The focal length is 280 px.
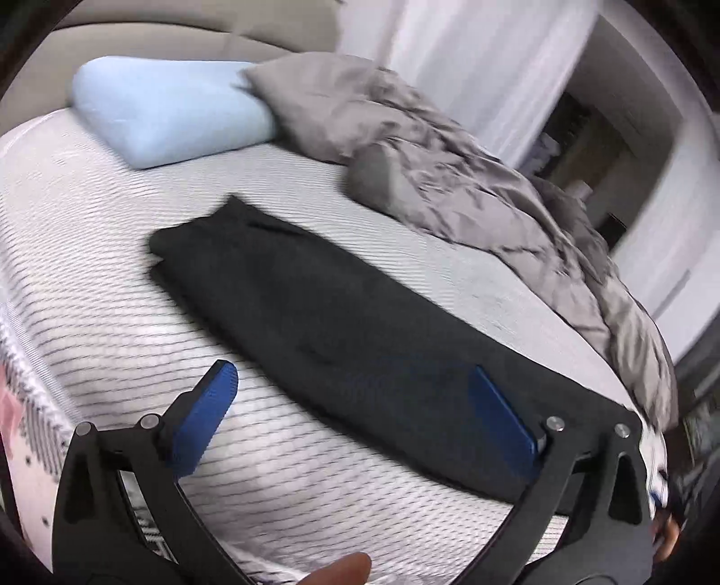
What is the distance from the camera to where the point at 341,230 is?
46.4 centimetres

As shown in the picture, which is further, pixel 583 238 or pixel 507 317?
pixel 583 238

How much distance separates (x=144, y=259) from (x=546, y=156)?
171.14 inches

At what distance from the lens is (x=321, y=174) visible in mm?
610

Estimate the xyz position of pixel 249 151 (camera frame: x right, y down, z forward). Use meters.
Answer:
(-0.233, -0.311, 0.559)

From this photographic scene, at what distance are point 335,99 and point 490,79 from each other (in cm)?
143.3

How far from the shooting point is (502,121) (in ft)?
4.491

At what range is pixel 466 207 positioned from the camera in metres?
0.655

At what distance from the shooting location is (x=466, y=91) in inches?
55.37

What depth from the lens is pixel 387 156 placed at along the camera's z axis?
0.600 m

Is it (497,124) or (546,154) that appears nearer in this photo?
(497,124)

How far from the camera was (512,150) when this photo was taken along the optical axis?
4.827 ft

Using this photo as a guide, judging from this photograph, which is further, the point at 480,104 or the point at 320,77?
the point at 480,104

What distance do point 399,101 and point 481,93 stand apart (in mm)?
1212

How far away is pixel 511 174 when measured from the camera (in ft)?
2.346

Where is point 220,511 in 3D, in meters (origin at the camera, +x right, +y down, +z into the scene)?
(-0.090, 0.156, 0.131)

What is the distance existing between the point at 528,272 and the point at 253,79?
917mm
